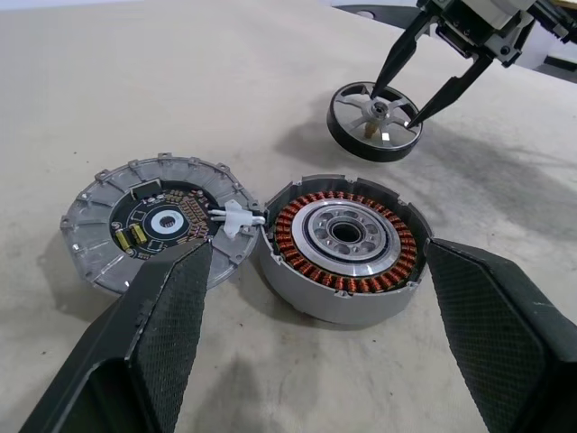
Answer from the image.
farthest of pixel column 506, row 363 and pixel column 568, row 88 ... pixel column 568, row 88
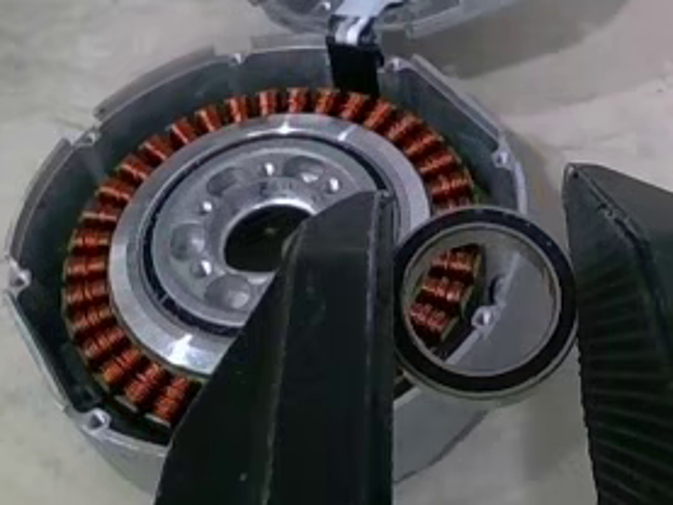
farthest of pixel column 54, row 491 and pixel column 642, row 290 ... pixel column 54, row 491
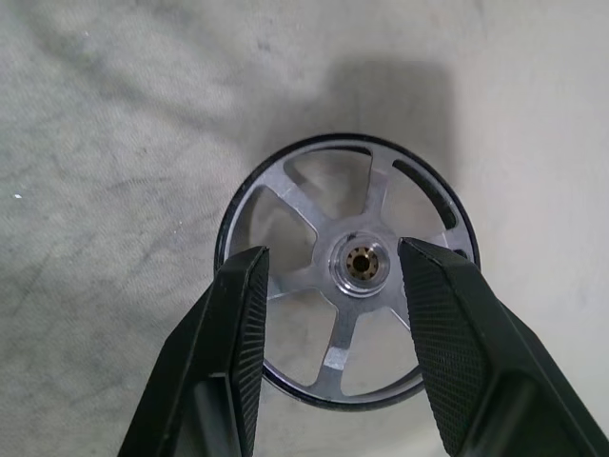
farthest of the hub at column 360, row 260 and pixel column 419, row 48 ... pixel column 419, row 48
